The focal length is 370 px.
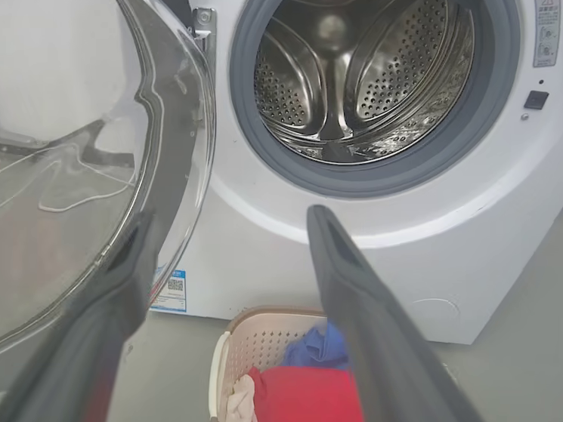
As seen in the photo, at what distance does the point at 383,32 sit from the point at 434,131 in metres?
0.363

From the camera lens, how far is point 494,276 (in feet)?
2.006

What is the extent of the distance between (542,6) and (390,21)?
1.319ft

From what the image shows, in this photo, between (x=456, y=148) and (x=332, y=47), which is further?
(x=332, y=47)

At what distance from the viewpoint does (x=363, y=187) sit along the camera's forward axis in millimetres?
542

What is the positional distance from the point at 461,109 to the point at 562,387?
56.1cm

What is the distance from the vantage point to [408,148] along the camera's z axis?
0.543m

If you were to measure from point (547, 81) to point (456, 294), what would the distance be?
346 mm

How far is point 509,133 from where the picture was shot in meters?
0.491

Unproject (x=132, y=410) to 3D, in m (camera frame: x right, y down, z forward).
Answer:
(-0.231, 0.310, 0.570)

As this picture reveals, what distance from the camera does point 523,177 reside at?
1.663 ft

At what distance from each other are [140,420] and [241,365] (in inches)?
6.73

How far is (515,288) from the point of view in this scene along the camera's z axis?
88.8cm

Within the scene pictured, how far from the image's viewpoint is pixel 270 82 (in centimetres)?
81.0

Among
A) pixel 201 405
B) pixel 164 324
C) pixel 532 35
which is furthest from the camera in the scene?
pixel 164 324

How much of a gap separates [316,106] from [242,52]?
44.2 cm

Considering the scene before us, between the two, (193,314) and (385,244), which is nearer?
(385,244)

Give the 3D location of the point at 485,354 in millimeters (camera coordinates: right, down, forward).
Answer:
(385, 272, 738)

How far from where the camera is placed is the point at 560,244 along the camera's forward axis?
1059mm

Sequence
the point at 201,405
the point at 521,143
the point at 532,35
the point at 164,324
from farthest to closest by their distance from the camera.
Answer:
the point at 164,324 → the point at 201,405 → the point at 521,143 → the point at 532,35

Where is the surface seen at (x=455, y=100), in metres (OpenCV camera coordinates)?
(0.230, -0.148, 0.501)

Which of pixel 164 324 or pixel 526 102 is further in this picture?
pixel 164 324

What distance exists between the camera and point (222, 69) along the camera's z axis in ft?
1.468
